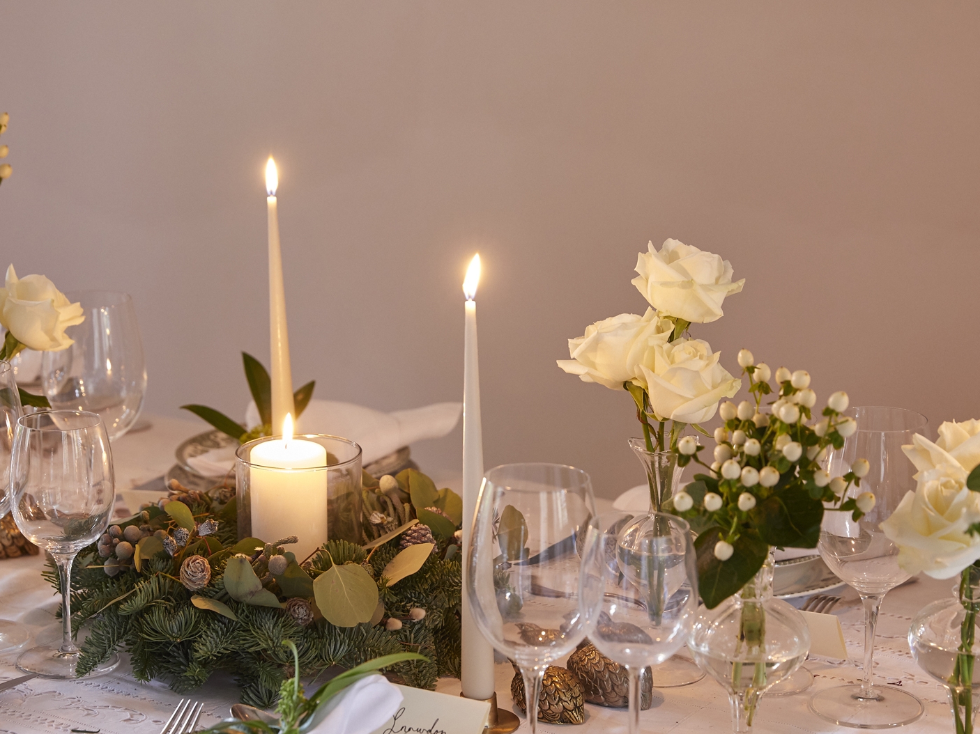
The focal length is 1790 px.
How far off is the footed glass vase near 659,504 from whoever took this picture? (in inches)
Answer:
47.1 in.
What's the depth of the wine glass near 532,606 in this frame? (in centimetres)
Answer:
105.0 cm.
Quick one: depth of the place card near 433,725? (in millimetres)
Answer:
1146 mm.
